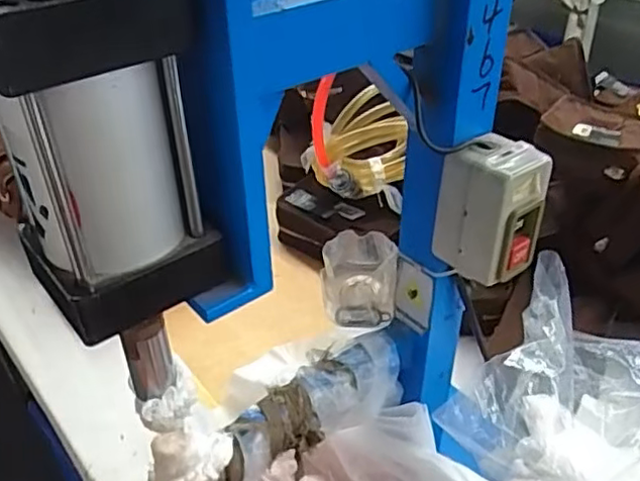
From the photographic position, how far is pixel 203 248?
29.8 centimetres

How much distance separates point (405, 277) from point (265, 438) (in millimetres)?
158

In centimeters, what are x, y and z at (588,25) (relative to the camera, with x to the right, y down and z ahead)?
(99.6, -79.8, 236.2)

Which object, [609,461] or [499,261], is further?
[609,461]

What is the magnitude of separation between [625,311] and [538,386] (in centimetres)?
21.6

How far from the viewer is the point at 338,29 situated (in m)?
0.321

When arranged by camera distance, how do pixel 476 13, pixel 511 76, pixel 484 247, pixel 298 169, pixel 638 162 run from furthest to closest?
pixel 298 169 > pixel 511 76 > pixel 638 162 > pixel 484 247 > pixel 476 13

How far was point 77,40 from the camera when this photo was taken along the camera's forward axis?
0.218m

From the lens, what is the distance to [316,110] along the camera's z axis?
50.7 cm

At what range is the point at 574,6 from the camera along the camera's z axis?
7.418ft

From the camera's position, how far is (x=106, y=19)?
0.722ft

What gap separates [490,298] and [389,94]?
1.464 ft

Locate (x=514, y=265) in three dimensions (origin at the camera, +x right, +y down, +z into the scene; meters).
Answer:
(0.125, 0.016, 0.408)

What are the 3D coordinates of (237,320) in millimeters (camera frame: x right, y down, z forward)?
(-104, 101, 802)

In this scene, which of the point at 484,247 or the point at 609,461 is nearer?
the point at 484,247

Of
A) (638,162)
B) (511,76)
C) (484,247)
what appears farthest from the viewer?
(511,76)

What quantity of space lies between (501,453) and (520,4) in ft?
6.984

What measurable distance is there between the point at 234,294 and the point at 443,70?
0.180m

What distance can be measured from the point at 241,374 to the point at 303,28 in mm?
443

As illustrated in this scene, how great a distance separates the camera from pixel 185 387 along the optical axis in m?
0.369

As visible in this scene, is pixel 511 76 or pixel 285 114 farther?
pixel 285 114

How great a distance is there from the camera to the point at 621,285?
730mm

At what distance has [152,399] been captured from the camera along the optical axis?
35.5cm
